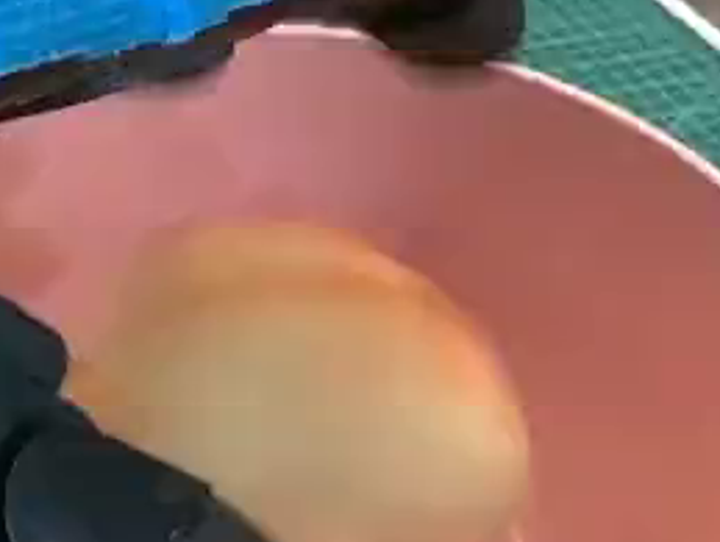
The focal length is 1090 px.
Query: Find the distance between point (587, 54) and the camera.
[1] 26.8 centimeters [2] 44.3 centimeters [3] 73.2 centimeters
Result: [2] 44.3 centimeters
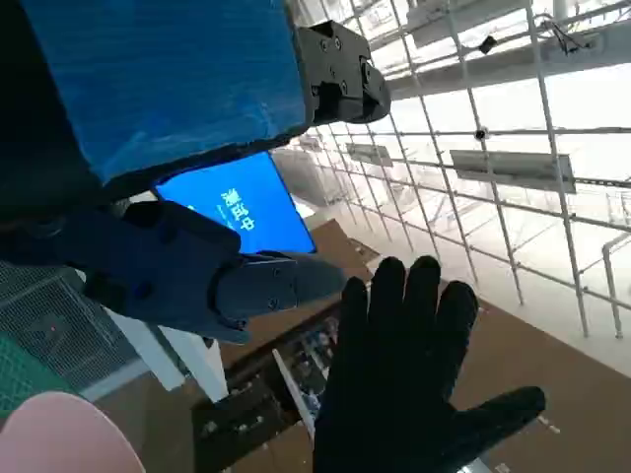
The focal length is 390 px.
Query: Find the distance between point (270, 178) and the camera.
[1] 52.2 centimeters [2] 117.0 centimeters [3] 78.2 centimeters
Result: [2] 117.0 centimeters
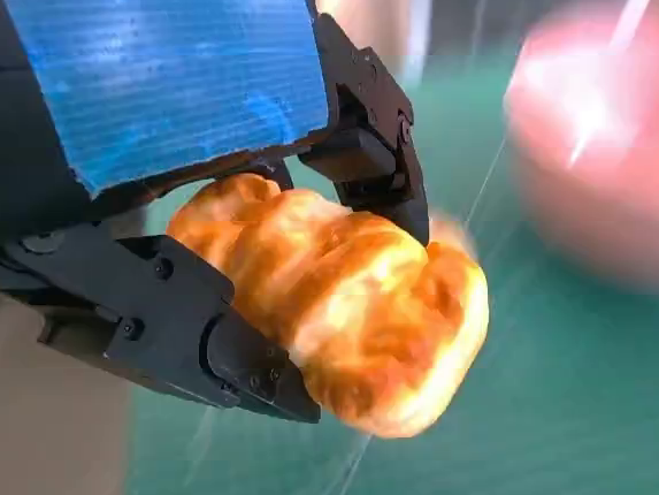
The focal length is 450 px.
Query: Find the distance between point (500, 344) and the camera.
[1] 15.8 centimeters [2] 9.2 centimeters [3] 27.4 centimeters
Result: [3] 27.4 centimeters
